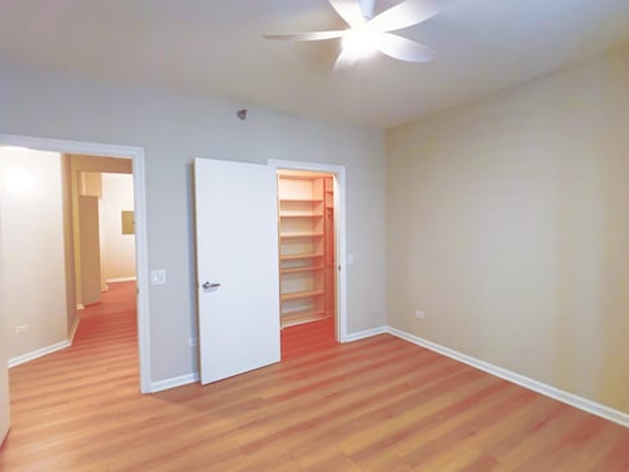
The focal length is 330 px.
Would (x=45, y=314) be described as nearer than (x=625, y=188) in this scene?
No

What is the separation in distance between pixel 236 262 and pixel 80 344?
2.65 m

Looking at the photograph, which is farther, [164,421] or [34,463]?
[164,421]

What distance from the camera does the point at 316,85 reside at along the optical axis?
2.96 meters

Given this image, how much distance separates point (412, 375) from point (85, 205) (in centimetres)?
630

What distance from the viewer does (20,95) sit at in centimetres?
260

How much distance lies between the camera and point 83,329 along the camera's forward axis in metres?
4.96

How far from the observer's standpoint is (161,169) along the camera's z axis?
10.1ft

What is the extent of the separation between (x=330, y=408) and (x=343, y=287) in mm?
1659

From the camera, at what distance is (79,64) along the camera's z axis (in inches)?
103

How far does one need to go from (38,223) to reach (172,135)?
2360 millimetres

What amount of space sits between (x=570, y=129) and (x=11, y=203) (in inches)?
217

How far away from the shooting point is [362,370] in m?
3.34

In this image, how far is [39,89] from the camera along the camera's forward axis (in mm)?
2653

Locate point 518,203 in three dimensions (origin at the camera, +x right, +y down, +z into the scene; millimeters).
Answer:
(1864, -292, 2934)

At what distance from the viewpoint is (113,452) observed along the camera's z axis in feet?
7.35

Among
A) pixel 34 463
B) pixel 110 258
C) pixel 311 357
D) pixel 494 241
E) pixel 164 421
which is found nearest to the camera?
pixel 34 463

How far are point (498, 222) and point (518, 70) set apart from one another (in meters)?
1.31

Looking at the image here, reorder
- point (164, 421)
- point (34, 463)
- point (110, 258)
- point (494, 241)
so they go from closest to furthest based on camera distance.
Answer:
point (34, 463), point (164, 421), point (494, 241), point (110, 258)

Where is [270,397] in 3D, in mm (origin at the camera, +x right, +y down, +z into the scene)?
(-366, 1387, 2873)

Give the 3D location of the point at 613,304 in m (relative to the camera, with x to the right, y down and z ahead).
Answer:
(2.23, 0.51, 2.36)

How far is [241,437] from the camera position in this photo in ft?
7.71

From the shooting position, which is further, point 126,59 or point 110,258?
point 110,258
